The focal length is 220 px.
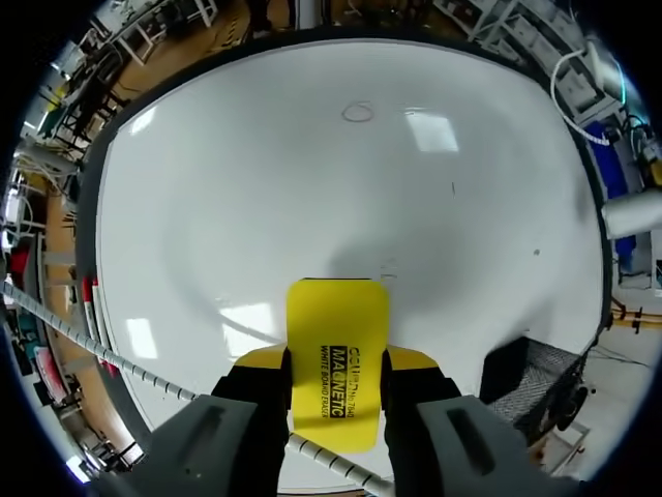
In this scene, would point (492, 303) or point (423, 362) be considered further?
point (492, 303)

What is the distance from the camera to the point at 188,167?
0.174 meters

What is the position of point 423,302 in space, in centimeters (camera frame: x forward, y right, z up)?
(17.1, 7.4, -4.2)

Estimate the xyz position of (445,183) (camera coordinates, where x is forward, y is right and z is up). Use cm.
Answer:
(17.8, 10.2, 6.5)

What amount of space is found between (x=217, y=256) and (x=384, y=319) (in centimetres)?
14.8

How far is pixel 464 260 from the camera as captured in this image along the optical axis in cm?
17.4

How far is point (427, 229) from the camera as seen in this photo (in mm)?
175

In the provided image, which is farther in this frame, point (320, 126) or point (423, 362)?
point (320, 126)

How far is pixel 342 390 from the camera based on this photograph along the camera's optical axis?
0.089 metres

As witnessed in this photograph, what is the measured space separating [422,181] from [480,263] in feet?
0.311

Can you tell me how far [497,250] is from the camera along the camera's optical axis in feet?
0.576

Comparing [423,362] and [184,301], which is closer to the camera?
[423,362]

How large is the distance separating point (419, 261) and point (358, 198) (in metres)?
0.073

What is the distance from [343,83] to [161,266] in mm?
269

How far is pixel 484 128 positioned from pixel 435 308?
0.711 ft

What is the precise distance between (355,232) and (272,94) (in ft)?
0.571

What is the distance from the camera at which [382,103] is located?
18.2cm

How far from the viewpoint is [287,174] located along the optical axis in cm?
17.5

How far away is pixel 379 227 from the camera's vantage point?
174 millimetres

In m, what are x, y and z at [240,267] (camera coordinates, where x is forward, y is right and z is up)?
(0.169, -0.080, -0.012)

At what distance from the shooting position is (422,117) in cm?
18.2
